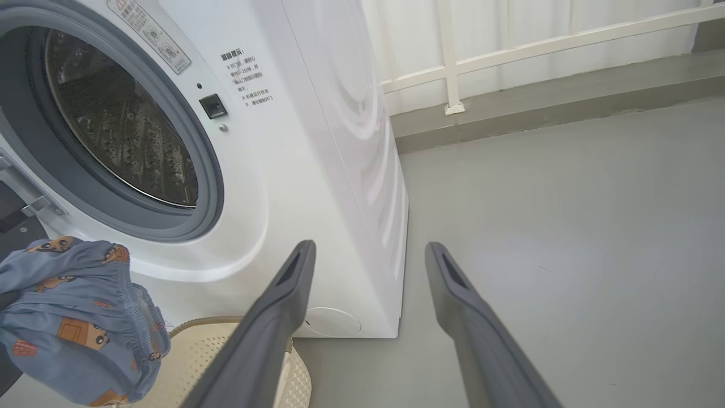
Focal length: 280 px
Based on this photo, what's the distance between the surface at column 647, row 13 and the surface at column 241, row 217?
Around 1.210 meters.
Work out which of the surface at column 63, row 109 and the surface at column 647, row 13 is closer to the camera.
The surface at column 63, row 109.
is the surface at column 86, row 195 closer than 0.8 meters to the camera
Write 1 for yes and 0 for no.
1
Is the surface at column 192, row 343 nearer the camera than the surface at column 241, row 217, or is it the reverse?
The surface at column 241, row 217.
